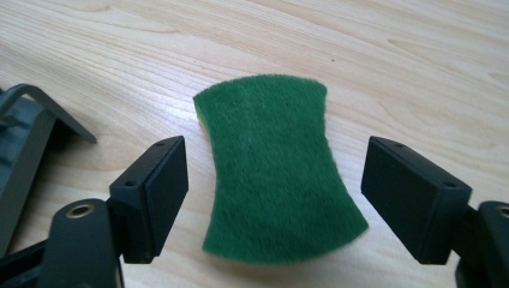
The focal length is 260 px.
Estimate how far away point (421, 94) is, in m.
0.187
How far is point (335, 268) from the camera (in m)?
0.137
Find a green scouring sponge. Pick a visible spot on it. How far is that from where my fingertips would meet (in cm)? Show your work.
Where the fingertips would meet: at (274, 159), depth: about 11.2 cm
Green scouring sponge: at (287, 217), depth: about 11.9 cm
Ahead = object depth - fingertip depth = 11.9 - 11.2 = 0.7 cm
Right of the fingertips: about 0.6 cm
Down from the fingertips: about 2.7 cm
Distance = sqrt(ahead^2 + right^2 + down^2) = sqrt(0.7^2 + 0.6^2 + 2.7^2) = 2.9 cm
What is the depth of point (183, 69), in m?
0.188
